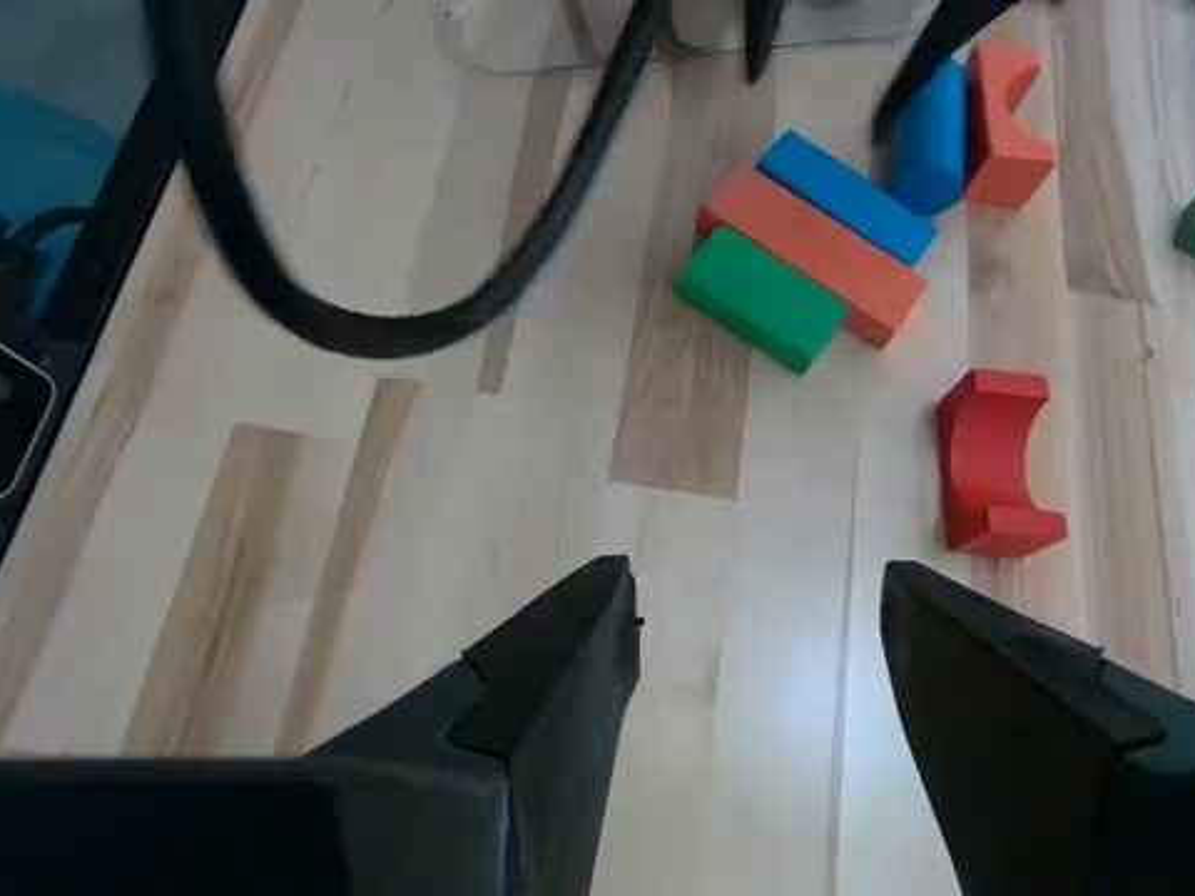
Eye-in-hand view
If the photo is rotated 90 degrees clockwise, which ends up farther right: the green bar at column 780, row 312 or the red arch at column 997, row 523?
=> The green bar.
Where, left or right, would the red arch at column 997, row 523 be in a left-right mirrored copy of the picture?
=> Left.
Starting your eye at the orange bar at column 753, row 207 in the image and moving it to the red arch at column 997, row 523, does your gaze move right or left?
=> Right.
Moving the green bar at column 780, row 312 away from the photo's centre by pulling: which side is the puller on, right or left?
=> Right.
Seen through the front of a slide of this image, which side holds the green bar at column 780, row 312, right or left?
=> Right.
